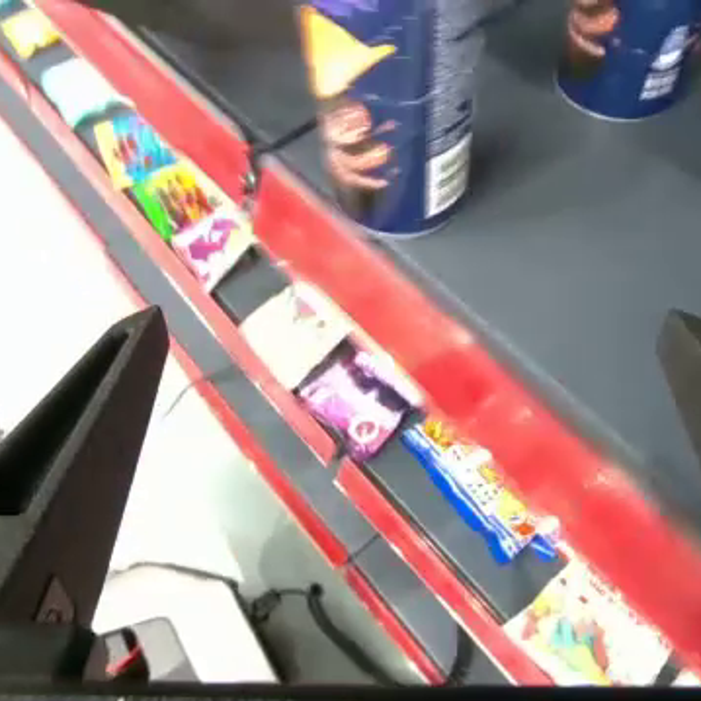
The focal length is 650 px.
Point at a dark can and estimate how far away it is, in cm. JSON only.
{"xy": [629, 36], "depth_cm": 29.4}
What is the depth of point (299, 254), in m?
0.33
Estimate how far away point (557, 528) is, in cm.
26.0
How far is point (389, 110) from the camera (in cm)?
23.6
